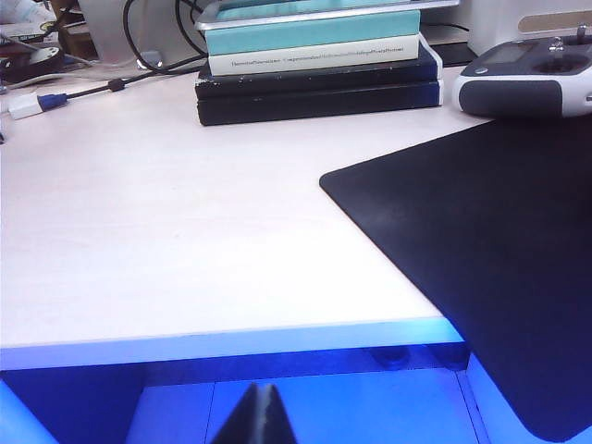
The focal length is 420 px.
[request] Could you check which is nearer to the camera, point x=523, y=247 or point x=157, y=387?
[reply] point x=523, y=247
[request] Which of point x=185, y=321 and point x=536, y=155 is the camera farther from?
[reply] point x=536, y=155
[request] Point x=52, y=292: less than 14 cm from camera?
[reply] no
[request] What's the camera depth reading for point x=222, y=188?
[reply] approx. 39.6 cm
